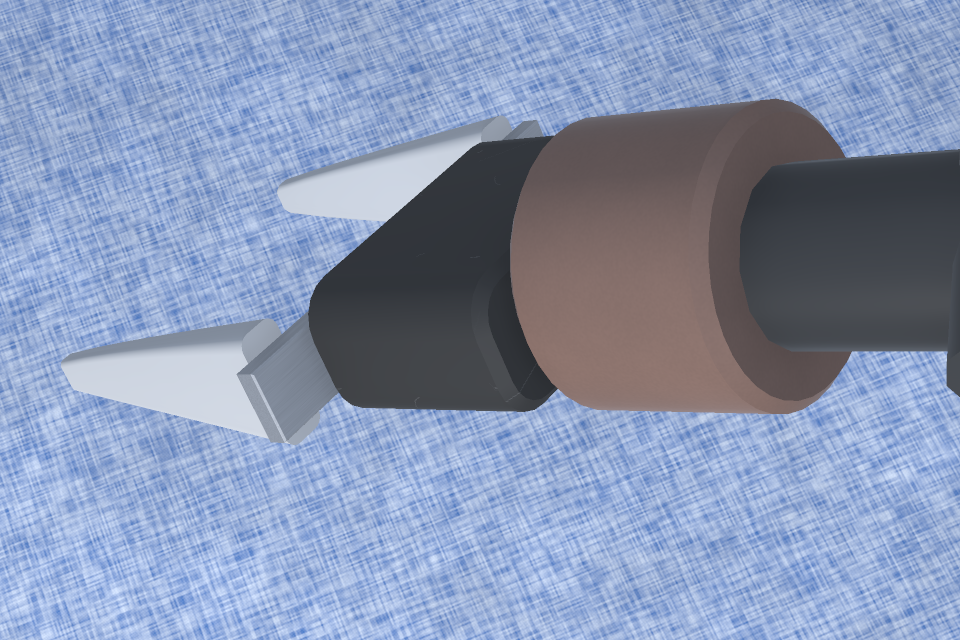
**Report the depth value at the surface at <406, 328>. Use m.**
0.472 metres

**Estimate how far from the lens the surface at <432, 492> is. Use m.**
0.881 metres

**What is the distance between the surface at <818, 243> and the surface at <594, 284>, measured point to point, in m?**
0.051 metres

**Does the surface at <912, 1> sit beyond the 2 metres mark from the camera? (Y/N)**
N

